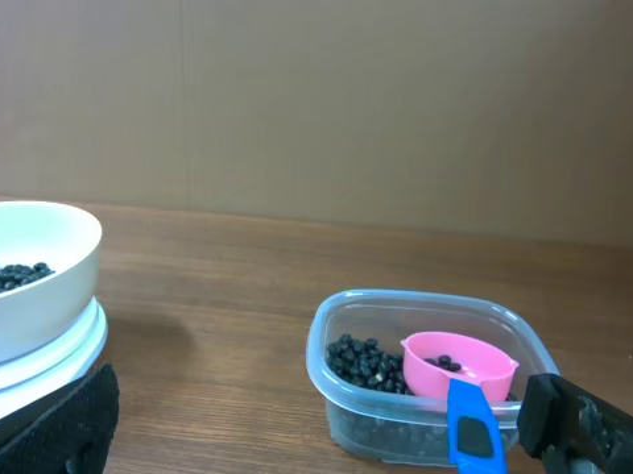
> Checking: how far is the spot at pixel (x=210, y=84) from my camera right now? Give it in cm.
56.6 cm
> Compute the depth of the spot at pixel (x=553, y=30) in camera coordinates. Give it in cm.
51.1 cm
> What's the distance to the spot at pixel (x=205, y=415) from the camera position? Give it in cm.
31.2 cm
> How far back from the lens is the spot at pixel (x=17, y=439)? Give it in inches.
2.6 in
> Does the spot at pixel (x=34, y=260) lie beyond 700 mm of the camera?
no
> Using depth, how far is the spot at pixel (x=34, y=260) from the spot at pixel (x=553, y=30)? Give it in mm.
619 mm
